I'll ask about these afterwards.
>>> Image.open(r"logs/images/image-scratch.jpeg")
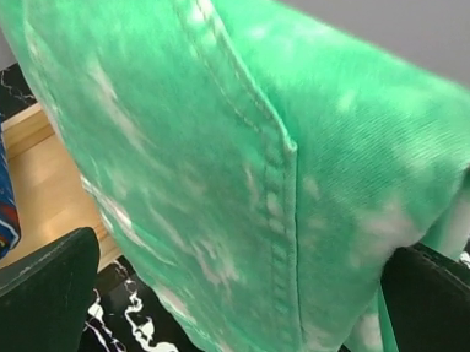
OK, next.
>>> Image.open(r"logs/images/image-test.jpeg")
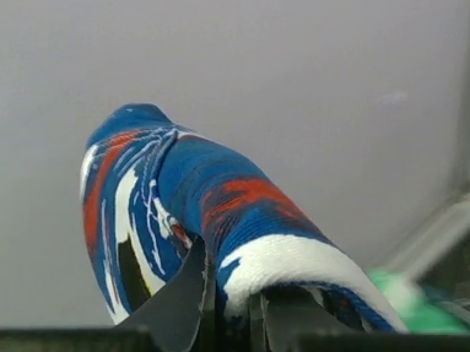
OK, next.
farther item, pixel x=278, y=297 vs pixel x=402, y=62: Pixel x=402, y=62
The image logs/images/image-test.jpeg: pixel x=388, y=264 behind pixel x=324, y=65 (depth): 283 millimeters
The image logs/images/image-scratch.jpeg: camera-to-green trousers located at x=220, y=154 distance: 132 millimeters
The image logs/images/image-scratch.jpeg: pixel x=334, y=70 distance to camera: 111 millimeters
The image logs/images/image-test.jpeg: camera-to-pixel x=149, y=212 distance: 158 millimeters
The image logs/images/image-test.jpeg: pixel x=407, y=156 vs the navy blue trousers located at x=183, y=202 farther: Pixel x=407, y=156
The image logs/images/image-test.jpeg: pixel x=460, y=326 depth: 570 millimeters
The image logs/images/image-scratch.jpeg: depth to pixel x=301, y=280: 143 millimeters
